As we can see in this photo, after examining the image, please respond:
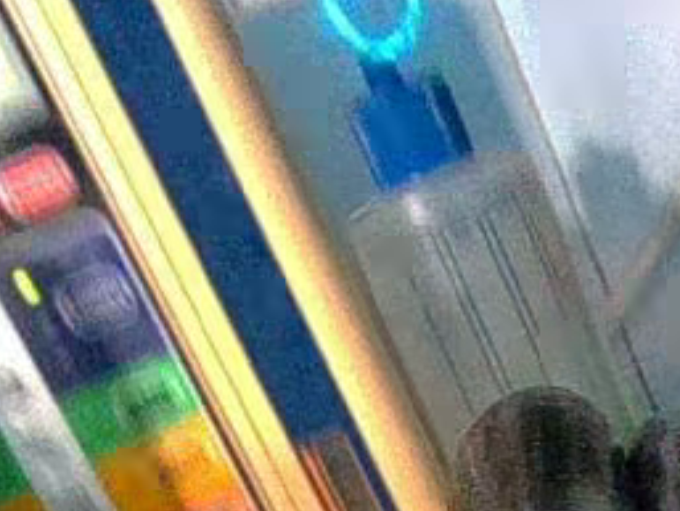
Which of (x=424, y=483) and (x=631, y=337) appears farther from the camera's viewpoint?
(x=631, y=337)

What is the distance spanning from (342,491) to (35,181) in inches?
4.40

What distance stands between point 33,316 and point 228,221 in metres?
0.06

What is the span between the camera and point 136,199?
11.50 inches

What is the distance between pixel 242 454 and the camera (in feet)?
0.97

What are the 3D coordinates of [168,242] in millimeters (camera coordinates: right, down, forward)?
(-43, -3, 293)

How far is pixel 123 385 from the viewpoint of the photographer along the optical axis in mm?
295

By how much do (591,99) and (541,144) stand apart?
3.0 centimetres

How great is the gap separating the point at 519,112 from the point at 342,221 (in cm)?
19.8

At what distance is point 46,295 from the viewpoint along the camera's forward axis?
11.55 inches

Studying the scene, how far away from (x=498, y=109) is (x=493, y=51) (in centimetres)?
2.5

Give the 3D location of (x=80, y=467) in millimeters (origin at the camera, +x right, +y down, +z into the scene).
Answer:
(-68, 57, 295)

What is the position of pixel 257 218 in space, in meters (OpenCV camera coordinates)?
(-0.020, -0.009, 0.293)

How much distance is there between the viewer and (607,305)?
1.563 ft

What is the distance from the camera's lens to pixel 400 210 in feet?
0.98

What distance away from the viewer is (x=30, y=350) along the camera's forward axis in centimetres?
29.4

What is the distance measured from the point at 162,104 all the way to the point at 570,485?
22.9 cm

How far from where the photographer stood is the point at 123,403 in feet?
0.97

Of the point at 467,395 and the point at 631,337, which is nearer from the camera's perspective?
the point at 467,395

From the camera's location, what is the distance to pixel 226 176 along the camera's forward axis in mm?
293
